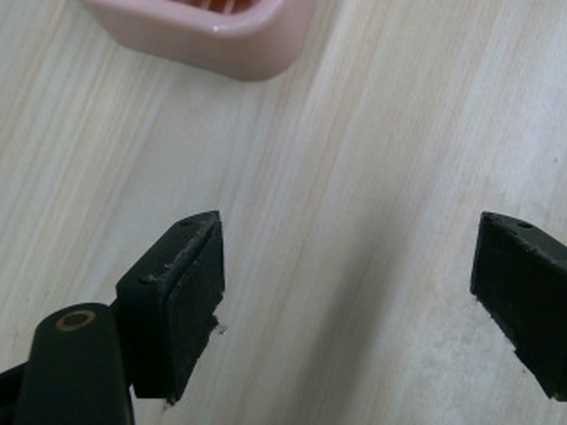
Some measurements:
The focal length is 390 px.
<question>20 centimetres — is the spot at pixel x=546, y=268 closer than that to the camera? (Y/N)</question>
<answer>Y.</answer>
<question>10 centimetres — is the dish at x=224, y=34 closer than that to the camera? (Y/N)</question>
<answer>N.</answer>
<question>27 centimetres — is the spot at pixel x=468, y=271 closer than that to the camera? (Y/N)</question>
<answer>Y.</answer>
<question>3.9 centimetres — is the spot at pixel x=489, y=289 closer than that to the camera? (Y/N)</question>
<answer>N.</answer>
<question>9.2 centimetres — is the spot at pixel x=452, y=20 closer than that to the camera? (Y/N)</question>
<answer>N.</answer>
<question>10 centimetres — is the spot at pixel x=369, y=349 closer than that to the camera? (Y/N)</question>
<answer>N.</answer>
